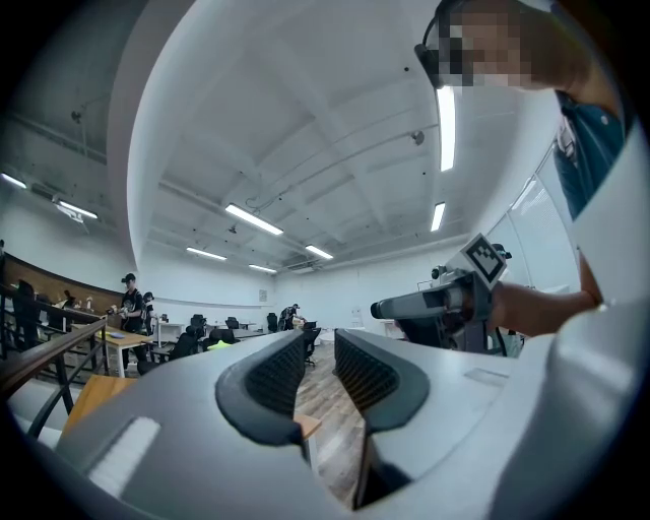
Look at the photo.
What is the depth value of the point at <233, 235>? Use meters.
4.35 meters
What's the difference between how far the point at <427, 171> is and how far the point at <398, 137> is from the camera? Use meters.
1.29 meters
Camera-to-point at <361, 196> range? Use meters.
3.57 meters
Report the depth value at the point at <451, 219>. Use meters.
3.67 meters
